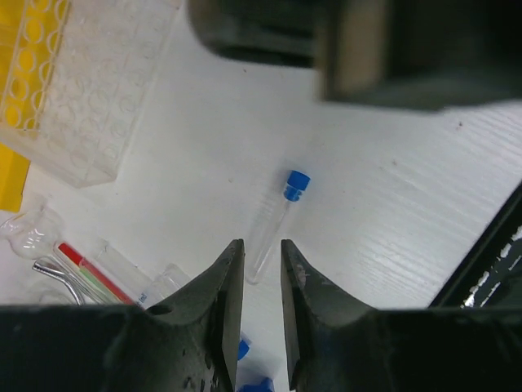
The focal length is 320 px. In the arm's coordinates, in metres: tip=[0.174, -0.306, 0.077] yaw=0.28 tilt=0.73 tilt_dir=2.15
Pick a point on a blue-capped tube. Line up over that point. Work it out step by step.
Blue-capped tube: at (273, 232)
Where the gripper would land: (286, 206)
Gap right in the picture: about -0.009 m
Gap up in the picture: about -0.018 m
Picture right, in the arm's axes = (cos(yaw), sin(yaw)) = (cos(0.28), sin(0.28)) = (0.961, 0.276)
Picture up, in the arm's axes = (-sin(yaw), cos(yaw)) = (-0.276, 0.961)
Move = gap right * picture right + gap up * picture up = -0.009 * (0.961, 0.276) + (-0.018) * (-0.276, 0.961) = (-0.004, -0.020) m
Goal = tip + move = (0.174, -0.306) + (-0.004, -0.020) = (0.170, -0.326) m
Distance to move = sqrt((-0.004)^2 + (-0.020)^2) = 0.02040 m
Lined up before the move (within 0.02 m)? 0.02040 >= 0.02, so no
